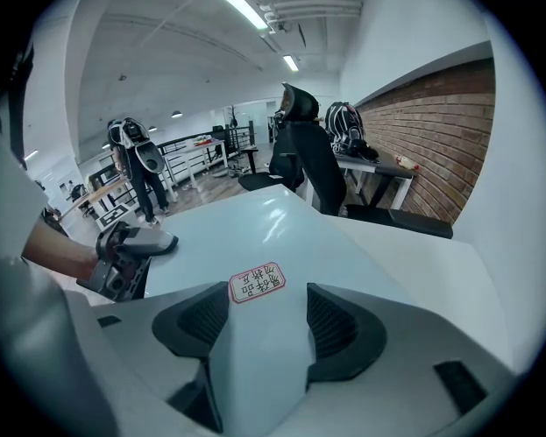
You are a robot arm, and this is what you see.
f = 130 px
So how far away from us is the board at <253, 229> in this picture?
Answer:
143 mm
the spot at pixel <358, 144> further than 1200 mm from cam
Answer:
No
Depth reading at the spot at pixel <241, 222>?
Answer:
152 mm
